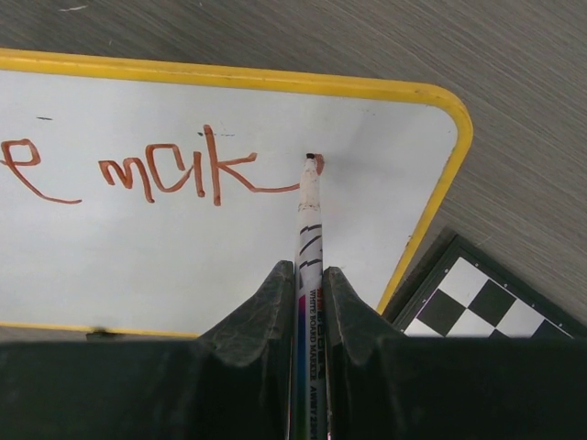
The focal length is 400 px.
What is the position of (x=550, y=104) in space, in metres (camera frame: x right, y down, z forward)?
(0.246, -0.110, 0.363)

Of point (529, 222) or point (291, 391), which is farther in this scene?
point (529, 222)

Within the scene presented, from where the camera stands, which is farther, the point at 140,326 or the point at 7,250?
the point at 140,326

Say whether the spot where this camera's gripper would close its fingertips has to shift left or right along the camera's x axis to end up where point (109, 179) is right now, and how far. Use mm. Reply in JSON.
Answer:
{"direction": "left", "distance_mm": 94}

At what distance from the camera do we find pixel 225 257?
0.248 metres

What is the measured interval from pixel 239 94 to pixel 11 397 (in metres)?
0.134

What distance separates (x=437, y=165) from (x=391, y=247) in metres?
0.067

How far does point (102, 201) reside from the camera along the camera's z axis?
0.211 metres

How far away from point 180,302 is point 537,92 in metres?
0.373

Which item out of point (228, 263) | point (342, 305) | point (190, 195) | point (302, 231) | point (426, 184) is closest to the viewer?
point (342, 305)

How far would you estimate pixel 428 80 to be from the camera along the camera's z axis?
0.364m

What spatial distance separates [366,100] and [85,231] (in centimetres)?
17.9

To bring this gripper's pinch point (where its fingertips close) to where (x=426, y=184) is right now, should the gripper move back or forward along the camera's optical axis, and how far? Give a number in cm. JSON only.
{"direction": "forward", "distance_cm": 3.1}

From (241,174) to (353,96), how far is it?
0.065 meters

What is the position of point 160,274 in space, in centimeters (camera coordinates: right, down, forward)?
(-8.9, 3.7, 27.4)

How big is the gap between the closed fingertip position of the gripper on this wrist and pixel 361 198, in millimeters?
60

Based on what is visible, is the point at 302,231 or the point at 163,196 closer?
the point at 302,231

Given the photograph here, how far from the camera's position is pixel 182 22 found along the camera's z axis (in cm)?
36.4

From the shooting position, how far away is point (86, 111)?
6.40 inches

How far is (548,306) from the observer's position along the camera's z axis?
14.36 inches

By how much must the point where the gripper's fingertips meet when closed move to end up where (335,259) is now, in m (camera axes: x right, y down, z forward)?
(0.020, 0.004, 0.091)

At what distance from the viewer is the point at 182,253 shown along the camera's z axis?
249mm

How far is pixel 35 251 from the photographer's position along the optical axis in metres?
0.259

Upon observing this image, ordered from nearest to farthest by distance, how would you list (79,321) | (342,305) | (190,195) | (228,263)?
(342,305), (190,195), (228,263), (79,321)

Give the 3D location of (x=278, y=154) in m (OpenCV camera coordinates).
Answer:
(-0.006, -0.029, 0.174)

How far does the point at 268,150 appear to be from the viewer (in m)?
0.172

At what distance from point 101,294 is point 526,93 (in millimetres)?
412
